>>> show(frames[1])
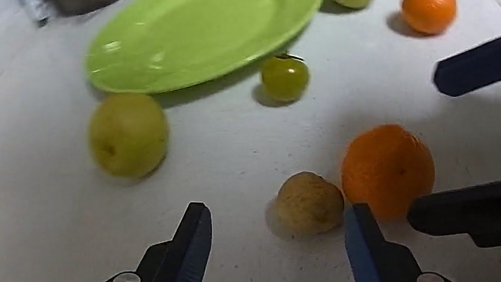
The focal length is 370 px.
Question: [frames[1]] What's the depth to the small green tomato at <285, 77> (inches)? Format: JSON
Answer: {"answer_in": 8.6}

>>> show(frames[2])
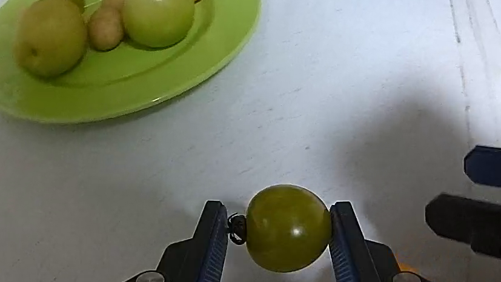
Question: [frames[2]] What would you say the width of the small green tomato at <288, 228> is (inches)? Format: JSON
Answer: {"answer_in": 1.1}

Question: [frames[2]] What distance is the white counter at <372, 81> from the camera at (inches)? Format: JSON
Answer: {"answer_in": 9.3}

